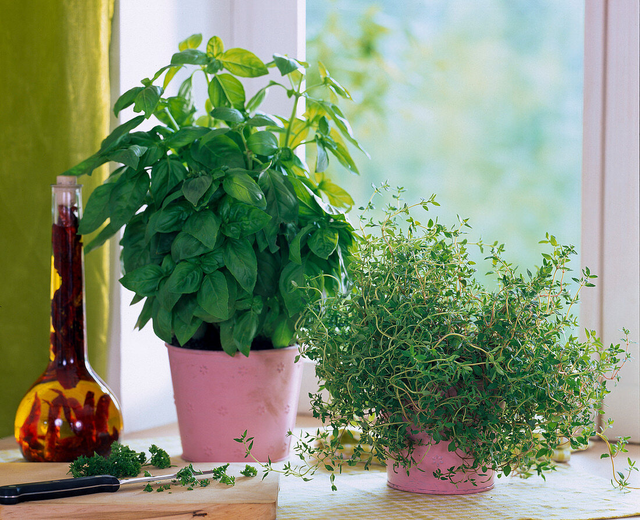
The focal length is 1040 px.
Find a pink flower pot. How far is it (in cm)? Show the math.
Location: (234, 402)
Edge pixels: (175, 403), (297, 401)
Span in the image = sqrt((297 - 175)**2 + (403 - 401)**2) = 122 px
Physical span ~ 11.7 cm
Depth = focal length * physical span / span in the image = 1040 * 11.7 / 122 = 99.7 cm
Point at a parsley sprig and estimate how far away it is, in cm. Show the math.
Location: (120, 462)
Edge pixels: (70, 468), (168, 456)
Span in the image = sqrt((168 - 70)**2 + (468 - 456)**2) = 99 px
Physical span ~ 8.9 cm
Depth = focal length * physical span / span in the image = 1040 * 8.9 / 99 = 93.5 cm
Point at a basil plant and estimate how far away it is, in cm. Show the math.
Location: (224, 200)
Edge pixels: (219, 349), (221, 42)
Span in the image = sqrt((221 - 219)**2 + (349 - 42)**2) = 307 px
Physical span ~ 29.2 cm
Depth = focal length * physical span / span in the image = 1040 * 29.2 / 307 = 98.9 cm
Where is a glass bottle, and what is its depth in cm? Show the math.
Location: (68, 373)
Edge pixels: (66, 461), (68, 177)
Span in the image = sqrt((68 - 66)**2 + (461 - 177)**2) = 284 px
Physical span ~ 27.7 cm
Depth = focal length * physical span / span in the image = 1040 * 27.7 / 284 = 101.4 cm
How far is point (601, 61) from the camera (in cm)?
113.1
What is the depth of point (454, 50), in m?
1.27
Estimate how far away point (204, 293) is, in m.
0.94
